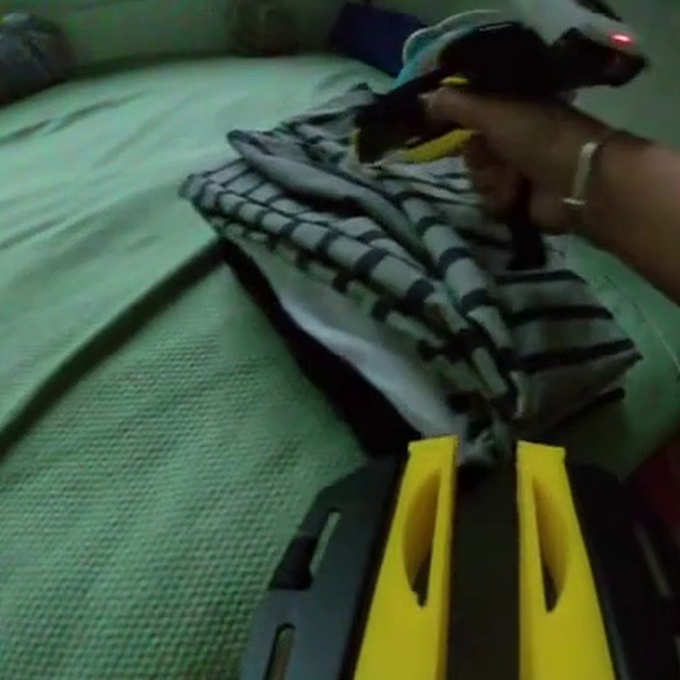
Operator: How far into the scene is pixel column 299, row 273, counting from the camera? [inches]
Robot: 15.2
Operator: Depth check: which is nearer the camera, pixel column 580, row 431 or pixel column 281, row 276?
Robot: pixel column 281, row 276
Operator: Pixel column 288, row 485 vs pixel column 215, row 399: is the first one farther from the camera? Return a boolean.
Robot: false
Operator: Give the depth of pixel column 304, row 395 relative to the camera. [inches]
Robot: 17.8
